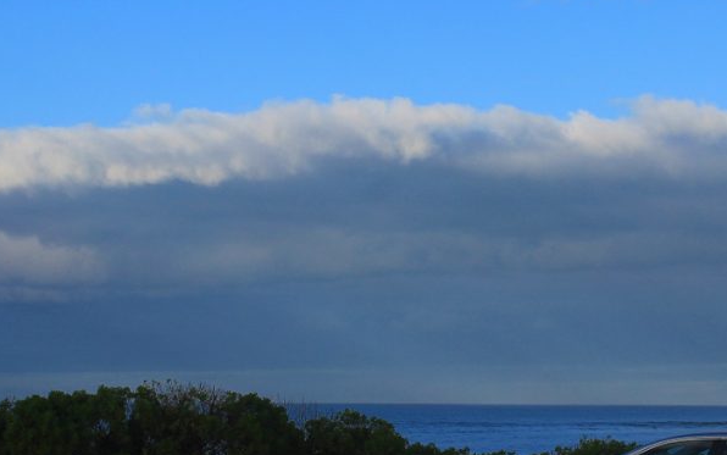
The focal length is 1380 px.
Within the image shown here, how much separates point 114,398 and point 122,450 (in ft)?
3.10

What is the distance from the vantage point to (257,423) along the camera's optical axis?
78.6 feet

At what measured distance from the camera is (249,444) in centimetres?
2377

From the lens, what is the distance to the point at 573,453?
25.7m

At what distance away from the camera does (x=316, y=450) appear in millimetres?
24467

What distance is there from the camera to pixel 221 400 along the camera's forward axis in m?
24.6

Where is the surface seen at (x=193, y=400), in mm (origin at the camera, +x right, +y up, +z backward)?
(-2982, -3049, -24445)

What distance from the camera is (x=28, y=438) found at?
23.2m

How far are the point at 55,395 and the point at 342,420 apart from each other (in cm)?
504

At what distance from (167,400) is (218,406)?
90cm

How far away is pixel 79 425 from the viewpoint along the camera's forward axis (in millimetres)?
23679

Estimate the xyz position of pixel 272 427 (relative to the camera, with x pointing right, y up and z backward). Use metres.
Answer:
(-1.59, -3.52, -24.36)

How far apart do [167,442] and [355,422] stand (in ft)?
11.5

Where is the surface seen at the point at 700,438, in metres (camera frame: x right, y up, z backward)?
(3.17, -1.98, -12.73)

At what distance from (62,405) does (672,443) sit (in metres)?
14.0

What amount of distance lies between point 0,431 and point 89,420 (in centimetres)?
145

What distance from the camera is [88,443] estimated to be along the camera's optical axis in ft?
77.5

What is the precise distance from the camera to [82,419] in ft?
78.1
